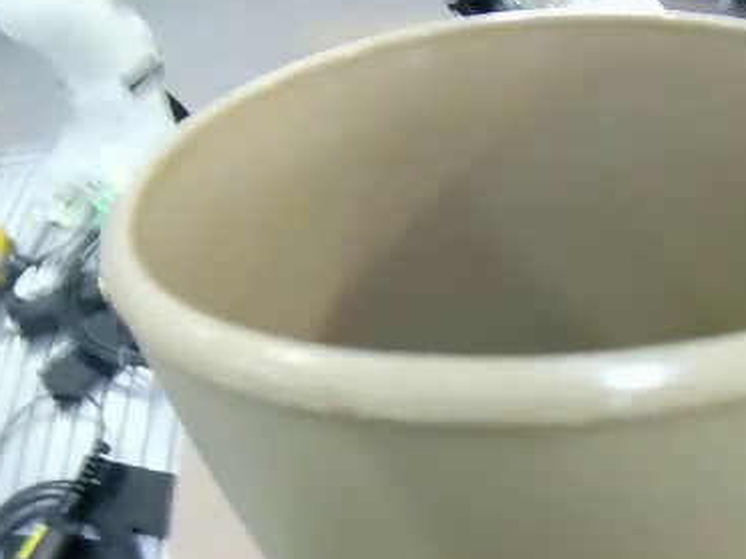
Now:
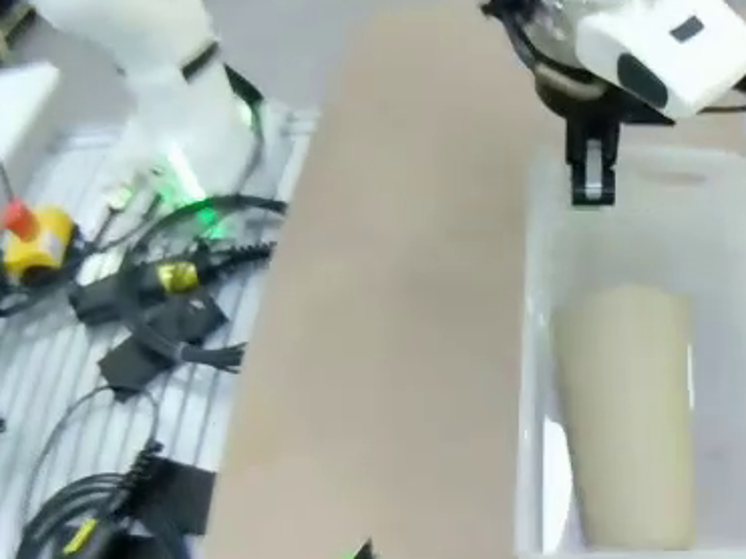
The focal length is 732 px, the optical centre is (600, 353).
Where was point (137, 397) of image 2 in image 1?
[79, 403]
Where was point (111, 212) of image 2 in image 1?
[48, 225]
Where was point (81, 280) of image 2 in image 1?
[18, 292]
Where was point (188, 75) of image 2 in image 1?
[131, 90]
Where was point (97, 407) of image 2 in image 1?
[39, 416]
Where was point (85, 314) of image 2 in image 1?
[23, 326]
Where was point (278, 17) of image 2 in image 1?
[181, 54]
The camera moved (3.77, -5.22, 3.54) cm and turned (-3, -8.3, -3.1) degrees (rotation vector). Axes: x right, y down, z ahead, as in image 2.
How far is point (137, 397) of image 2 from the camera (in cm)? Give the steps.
Match in image 1: (79, 403)
Lens distortion: too large to triangulate
Depth: about 63.9 cm
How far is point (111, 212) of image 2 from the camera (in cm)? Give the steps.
Match in image 1: (48, 225)
Lens distortion: too large to triangulate
Depth: about 68.9 cm
